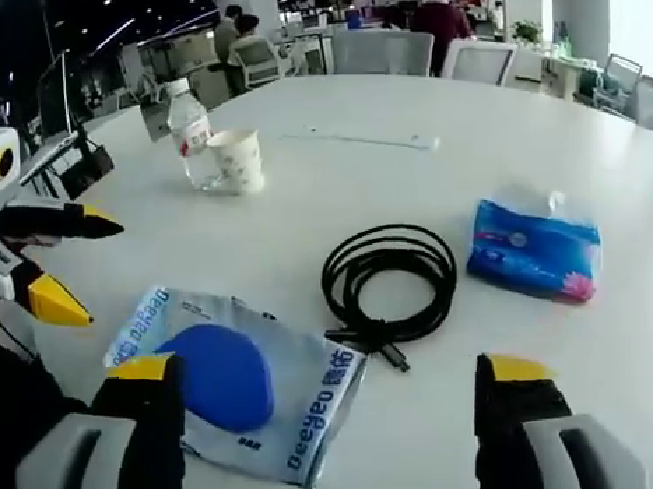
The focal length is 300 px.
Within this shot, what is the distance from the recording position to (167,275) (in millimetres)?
305

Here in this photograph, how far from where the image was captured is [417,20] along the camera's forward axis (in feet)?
6.685

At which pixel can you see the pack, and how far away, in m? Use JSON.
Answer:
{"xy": [536, 250], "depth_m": 0.226}

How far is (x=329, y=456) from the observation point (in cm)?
16.1

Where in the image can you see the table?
(632, 334)

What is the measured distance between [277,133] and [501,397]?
610mm

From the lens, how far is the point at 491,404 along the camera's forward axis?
0.209 ft

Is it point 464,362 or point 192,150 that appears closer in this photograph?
point 464,362

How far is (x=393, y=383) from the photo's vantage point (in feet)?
0.637

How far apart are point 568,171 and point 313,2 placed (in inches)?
164.32

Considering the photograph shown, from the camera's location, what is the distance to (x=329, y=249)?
0.307 metres

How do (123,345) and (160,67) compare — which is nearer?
(123,345)

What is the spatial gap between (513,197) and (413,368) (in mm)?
268

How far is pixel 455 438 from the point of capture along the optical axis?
15.5 cm

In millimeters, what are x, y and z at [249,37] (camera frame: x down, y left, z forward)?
(-2299, 859, 2626)

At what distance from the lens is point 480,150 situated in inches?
16.99

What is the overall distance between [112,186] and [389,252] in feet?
2.066

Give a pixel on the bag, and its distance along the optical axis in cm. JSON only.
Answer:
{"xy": [235, 377], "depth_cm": 19.7}

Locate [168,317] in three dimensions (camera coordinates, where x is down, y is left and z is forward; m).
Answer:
(0.070, 0.146, 0.242)

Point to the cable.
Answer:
[390,282]

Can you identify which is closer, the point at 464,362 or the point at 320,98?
the point at 464,362

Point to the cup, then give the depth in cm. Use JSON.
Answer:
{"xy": [238, 161], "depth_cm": 37.2}
